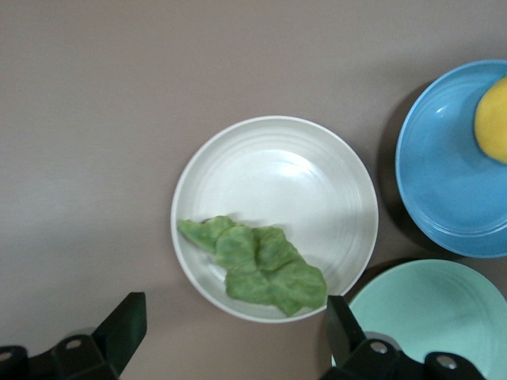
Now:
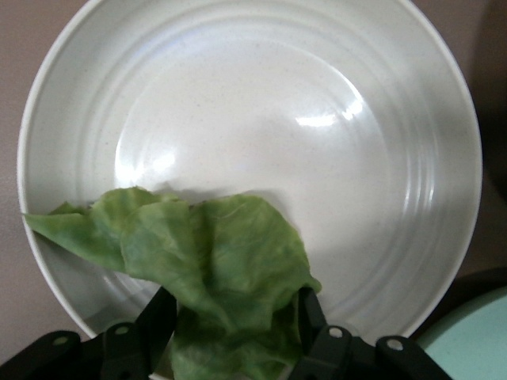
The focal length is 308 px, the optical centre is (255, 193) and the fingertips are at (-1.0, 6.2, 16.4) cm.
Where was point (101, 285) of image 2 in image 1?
[201, 257]
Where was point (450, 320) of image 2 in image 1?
[364, 285]
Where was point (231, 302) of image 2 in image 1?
[267, 272]
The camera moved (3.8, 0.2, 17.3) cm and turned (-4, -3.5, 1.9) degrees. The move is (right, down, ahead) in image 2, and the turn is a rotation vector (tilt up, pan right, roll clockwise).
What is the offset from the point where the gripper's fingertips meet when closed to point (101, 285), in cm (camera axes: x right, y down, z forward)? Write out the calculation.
Same point in image 1: (201, 257)
Lens distortion: small
With the camera's turn undone = (201, 257) rotated by (4, 3.5, -1.9) degrees = (222, 236)
Shift in x = 222 - 101 = 121 px
Pixels from centre = 222 - 255 = -33 px
Depth = (focal length · move right - pixels from centre · move ahead) / shift = (308 · 3.8 - (-33) · 17.3) / 121 = (1170.4 - (-570.9)) / 121 = 1741.3 / 121 = 14.4 cm
Right of the camera = (x - centre x) · depth / focal length = (101 - 255) · 14.4 / 308 = -7.2 cm
Down from the camera = (y - centre y) · depth / focal length = (285 - 193) · 14.4 / 308 = 4.3 cm
From the fingertips = (right, down, depth) - fingertips = (-7.2, 4.3, 14.4) - (-1.0, 6.2, 16.4) = (-6.2, -1.9, -2.0) cm
Between the fingers? no
